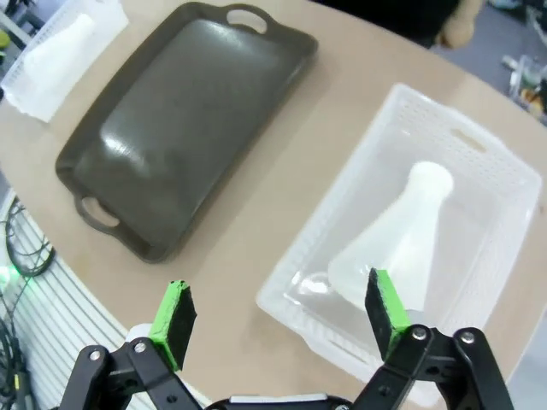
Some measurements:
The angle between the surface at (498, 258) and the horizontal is 89 deg.
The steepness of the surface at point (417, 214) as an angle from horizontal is 20 deg.
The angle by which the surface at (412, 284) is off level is 20 deg.
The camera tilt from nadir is 16 deg.
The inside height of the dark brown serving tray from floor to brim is 1 inch.
